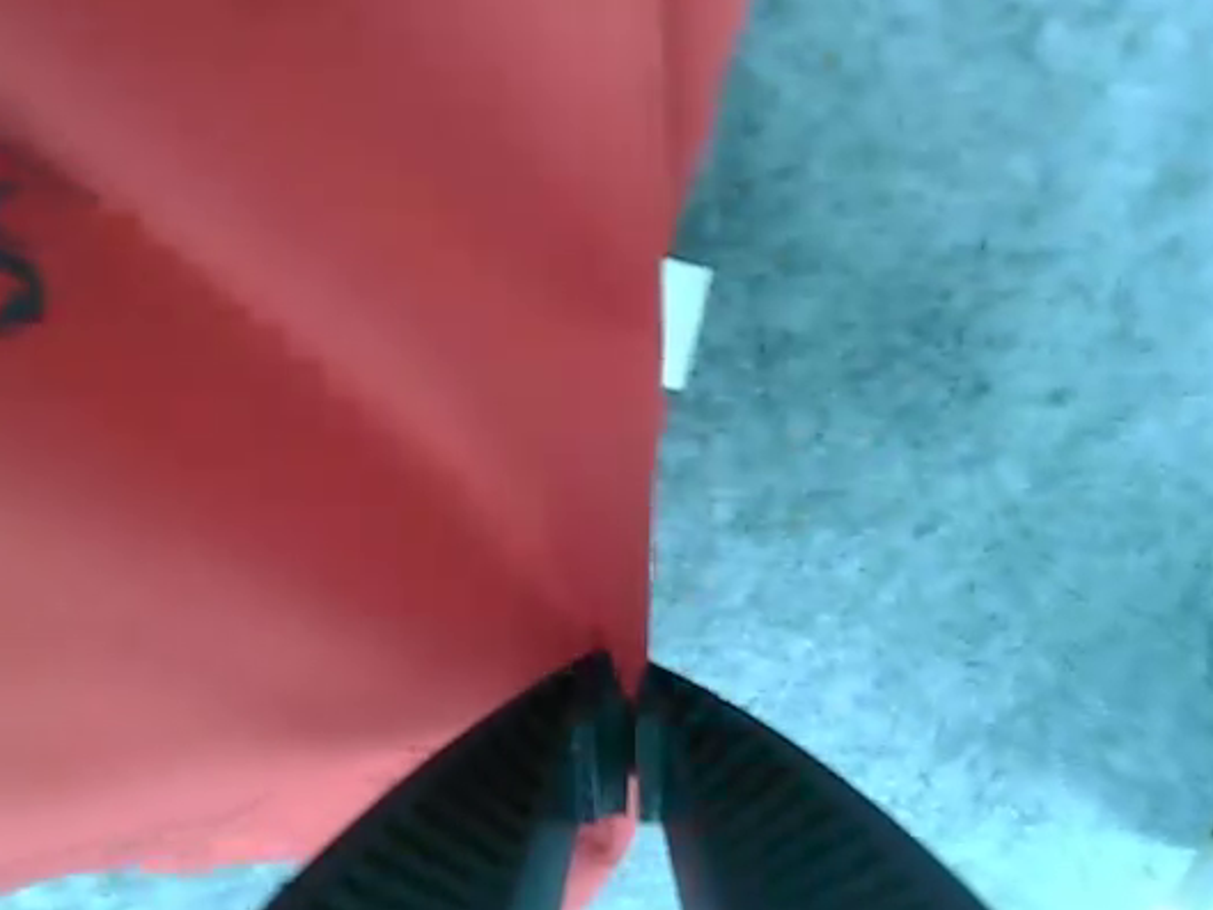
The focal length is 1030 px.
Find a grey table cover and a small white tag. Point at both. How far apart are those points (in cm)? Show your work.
Grey table cover: at (1058, 370), depth ≈ 14.7 cm
Small white tag: at (679, 322), depth ≈ 12.4 cm
Gap in the image plane ≈ 5.3 cm
Depth gap = 14.7 − 12.4 = 2.3 cm
Total distance = √(gap in the image plane² + depth gap²) = √(5.3² + 2.3²) = 5.8 cm
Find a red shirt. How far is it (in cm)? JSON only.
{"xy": [303, 418], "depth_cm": 10.9}
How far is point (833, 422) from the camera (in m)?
0.140
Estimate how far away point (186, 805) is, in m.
0.126
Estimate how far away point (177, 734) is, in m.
0.121
